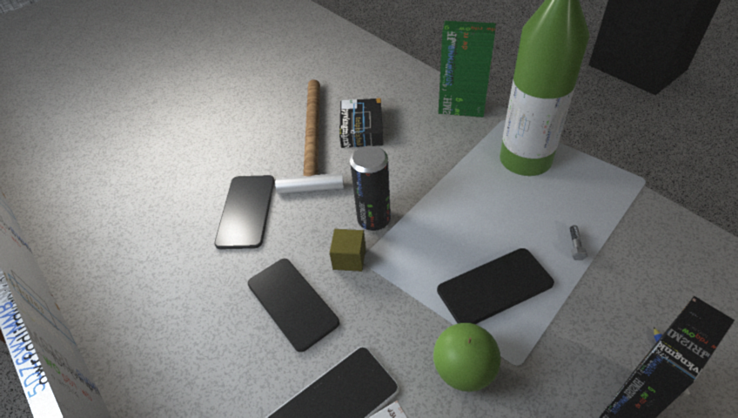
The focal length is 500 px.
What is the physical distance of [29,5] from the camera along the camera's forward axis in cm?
136.8

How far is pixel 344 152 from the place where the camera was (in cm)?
89.4

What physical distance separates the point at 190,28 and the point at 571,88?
0.934 metres

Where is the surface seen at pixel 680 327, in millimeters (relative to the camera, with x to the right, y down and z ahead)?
(283, 108, 454)

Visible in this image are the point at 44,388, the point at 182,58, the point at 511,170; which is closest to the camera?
the point at 44,388

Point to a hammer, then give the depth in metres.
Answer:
[311,154], 0.859 metres

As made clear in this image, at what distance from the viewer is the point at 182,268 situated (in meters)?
0.747

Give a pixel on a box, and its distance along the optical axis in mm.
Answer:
(671, 362), 434 mm

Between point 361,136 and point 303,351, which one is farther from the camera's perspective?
point 361,136

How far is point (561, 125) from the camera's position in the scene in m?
0.764

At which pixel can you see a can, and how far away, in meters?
(371,187), 0.694 meters

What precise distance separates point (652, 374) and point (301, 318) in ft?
1.344

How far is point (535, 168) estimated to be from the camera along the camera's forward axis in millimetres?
813

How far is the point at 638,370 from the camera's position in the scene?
468 mm

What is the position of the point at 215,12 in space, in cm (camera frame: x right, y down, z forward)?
(-39.2, -50.1, 127.4)

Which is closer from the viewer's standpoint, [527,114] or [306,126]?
[527,114]

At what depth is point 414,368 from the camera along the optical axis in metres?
0.623

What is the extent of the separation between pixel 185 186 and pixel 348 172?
0.925 ft

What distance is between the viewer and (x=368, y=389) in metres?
0.601

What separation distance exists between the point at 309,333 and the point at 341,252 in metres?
0.118
